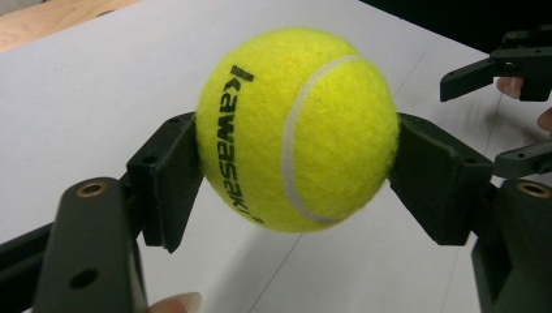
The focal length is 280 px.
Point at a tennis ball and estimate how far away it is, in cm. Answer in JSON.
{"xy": [297, 119], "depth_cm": 6.4}
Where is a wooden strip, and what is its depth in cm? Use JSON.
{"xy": [51, 16], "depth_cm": 32.5}
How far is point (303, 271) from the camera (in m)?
0.171
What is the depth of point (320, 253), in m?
0.179
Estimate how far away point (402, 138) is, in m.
0.091
